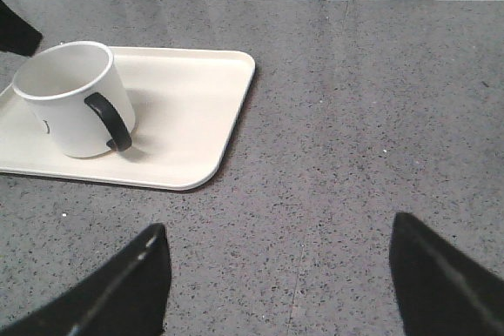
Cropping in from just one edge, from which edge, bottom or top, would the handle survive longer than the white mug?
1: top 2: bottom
1
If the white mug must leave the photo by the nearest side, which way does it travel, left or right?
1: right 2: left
2
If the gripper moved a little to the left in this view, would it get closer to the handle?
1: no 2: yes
2
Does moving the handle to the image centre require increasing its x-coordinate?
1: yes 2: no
1
